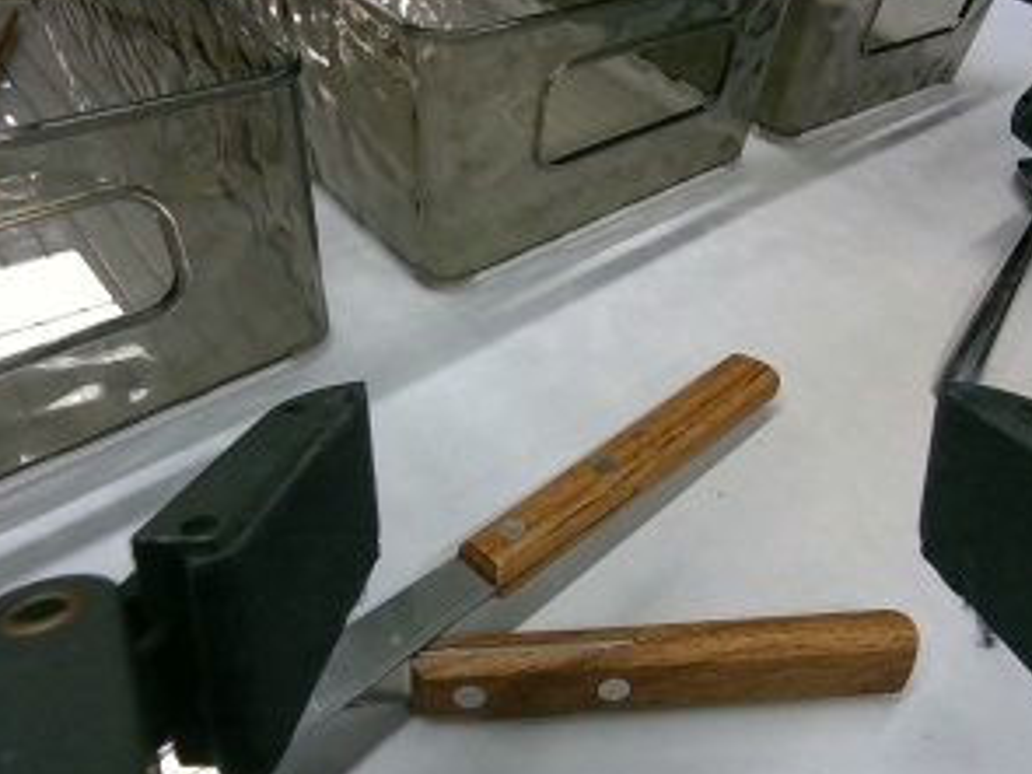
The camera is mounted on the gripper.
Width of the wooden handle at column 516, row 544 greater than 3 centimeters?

nope

